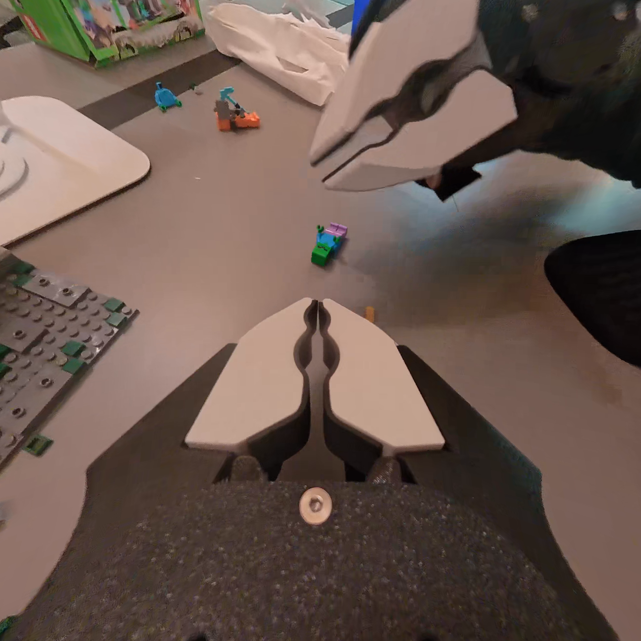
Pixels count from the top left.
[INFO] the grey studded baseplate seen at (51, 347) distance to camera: 15.3 centimeters
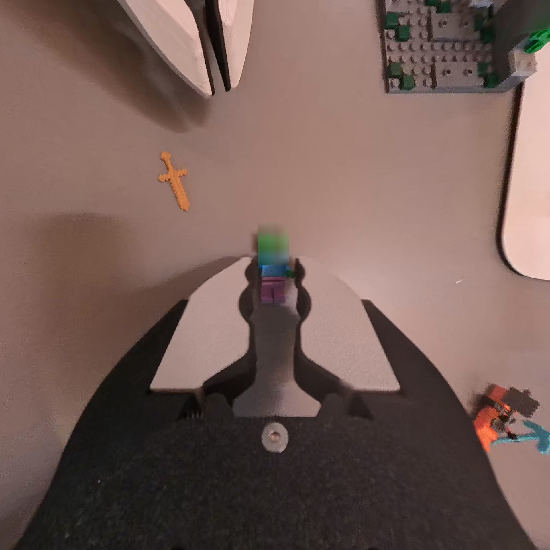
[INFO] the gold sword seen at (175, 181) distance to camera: 14.0 centimeters
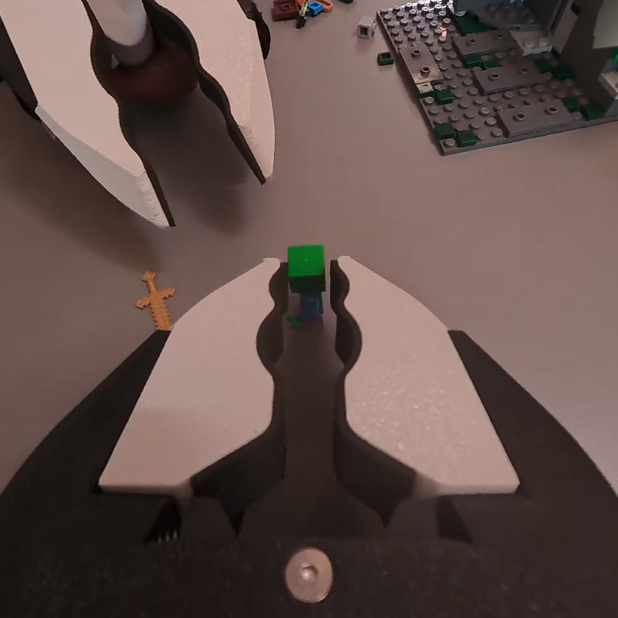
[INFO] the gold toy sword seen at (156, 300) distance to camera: 17.7 centimeters
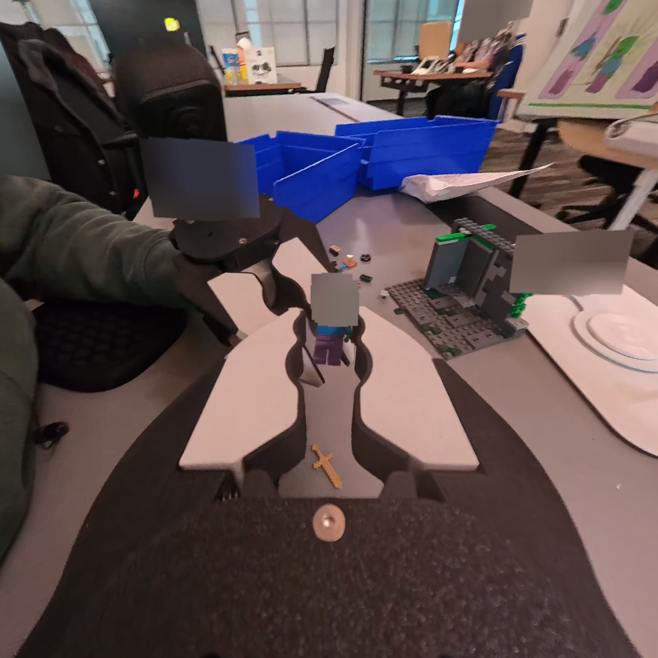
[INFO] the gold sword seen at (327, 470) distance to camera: 20.0 centimeters
